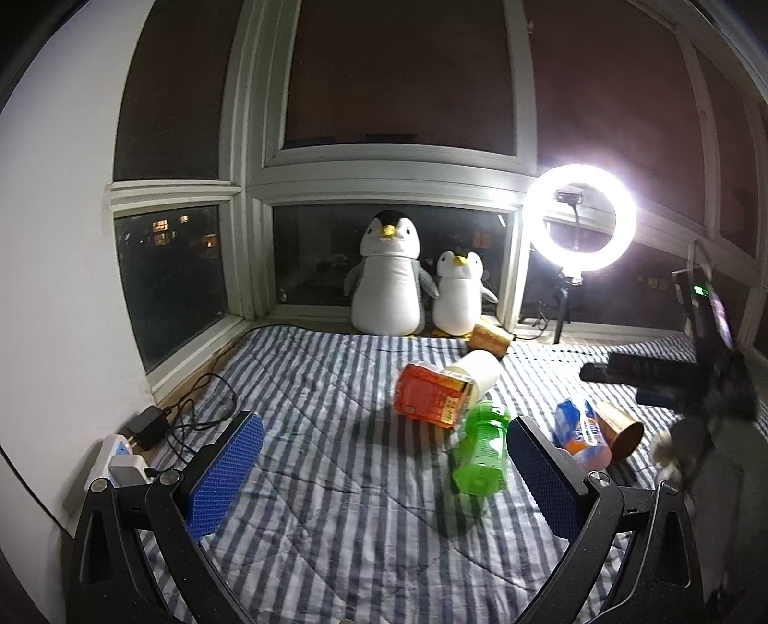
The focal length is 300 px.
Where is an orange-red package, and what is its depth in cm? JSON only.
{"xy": [430, 395], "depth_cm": 38.8}
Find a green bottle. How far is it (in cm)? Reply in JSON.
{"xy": [481, 473], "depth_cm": 28.6}
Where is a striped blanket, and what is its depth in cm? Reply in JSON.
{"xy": [348, 519], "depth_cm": 27.0}
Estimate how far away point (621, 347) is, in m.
0.629
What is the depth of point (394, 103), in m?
0.582
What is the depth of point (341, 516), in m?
0.273
